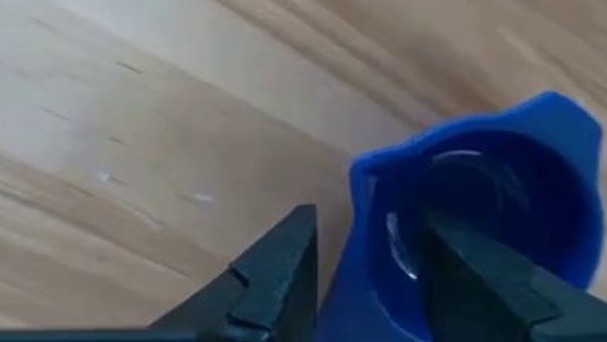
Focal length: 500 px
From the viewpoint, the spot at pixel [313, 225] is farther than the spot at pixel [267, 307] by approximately 1.2in.
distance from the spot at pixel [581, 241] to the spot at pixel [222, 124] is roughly 3.3in
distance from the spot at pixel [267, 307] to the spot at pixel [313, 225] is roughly 1.2in
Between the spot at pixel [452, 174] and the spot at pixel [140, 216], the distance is 2.9in.
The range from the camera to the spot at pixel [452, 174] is 4.5in.
